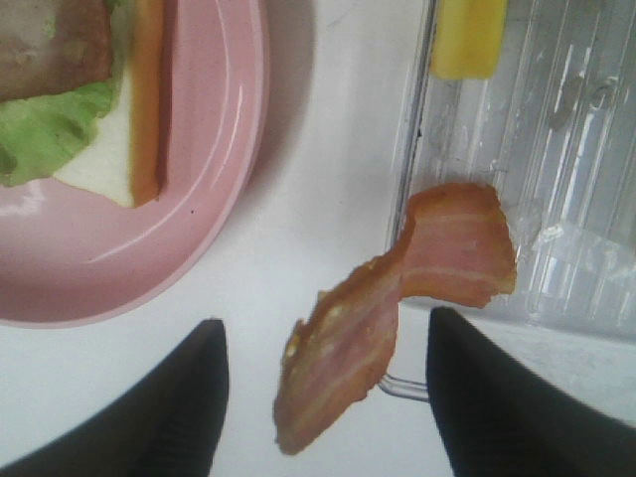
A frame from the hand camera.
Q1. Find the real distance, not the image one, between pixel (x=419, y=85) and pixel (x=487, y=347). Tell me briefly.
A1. The distance of pixel (x=419, y=85) from pixel (x=487, y=347) is about 11.6 cm.

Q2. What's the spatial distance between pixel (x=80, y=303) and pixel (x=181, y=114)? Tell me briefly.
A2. The real-world distance between pixel (x=80, y=303) and pixel (x=181, y=114) is approximately 8.7 cm.

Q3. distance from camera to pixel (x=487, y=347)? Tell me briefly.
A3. Measured from the camera, pixel (x=487, y=347) is 9.8 cm away.

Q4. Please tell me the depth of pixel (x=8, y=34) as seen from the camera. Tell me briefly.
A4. From where the picture was taken, pixel (x=8, y=34) is about 17.2 cm away.

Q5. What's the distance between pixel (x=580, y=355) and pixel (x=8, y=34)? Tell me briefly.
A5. The actual distance between pixel (x=580, y=355) and pixel (x=8, y=34) is close to 24.7 cm.

